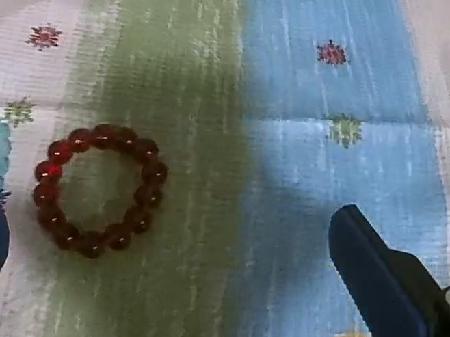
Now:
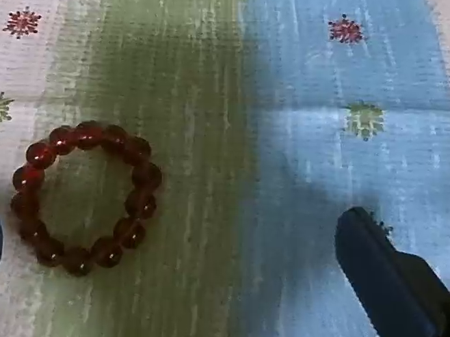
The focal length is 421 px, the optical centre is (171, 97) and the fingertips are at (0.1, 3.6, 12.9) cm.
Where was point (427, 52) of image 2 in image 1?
[404, 73]
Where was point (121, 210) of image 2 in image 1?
[131, 200]
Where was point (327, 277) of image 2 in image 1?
[312, 264]
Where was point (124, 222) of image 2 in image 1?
[134, 210]
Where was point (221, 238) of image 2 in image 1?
[218, 228]
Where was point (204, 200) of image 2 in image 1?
[204, 194]
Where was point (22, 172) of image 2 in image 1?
[43, 166]
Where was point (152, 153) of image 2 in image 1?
[160, 153]
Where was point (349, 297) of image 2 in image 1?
[335, 284]
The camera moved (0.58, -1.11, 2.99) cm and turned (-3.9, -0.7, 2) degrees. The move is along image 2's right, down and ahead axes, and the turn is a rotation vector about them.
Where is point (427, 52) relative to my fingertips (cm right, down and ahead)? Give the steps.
Match in image 1: (404, 73)
Lens distortion: too large to triangulate
Estimated depth ≈ 20.5 cm
Right of the camera ≈ 14.4 cm
Down from the camera ≈ -2.6 cm
From the fingertips = (right, down, depth) - fingertips = (14.4, -2.6, 20.5) - (0.1, 3.6, 12.9) = (14.3, -6.2, 7.6) cm
Between the fingers? no
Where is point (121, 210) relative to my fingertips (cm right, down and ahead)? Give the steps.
Match in image 1: (131, 200)
Lens distortion: small
With the camera's turn undone = (131, 200) rotated by (3.9, 0.7, -2) degrees = (140, 171)
Parallax in y = 171 - 210 = -39 px
Pixels from centre = 171 - 97 = 74 px
Depth = (focal length × move down - pixels from centre × move ahead) / parallax = (421 × (-1.11) - 74 × 2.99) / (-39) = (-467.31 - 221.26) / (-39) = -688.57 / (-39) = 17.7 cm
Right of the camera = (x - centre x) × depth / focal length = (121 - 171) × 17.7 / 421 = -2.1 cm
Down from the camera = (y - centre y) × depth / focal length = (210 - 97) × 17.7 / 421 = 4.8 cm
From the fingertips = (right, down, depth) - fingertips = (-2.1, 4.8, 17.7) - (0.1, 3.6, 12.9) = (-2.2, 1.2, 4.8) cm
Between the fingers? no
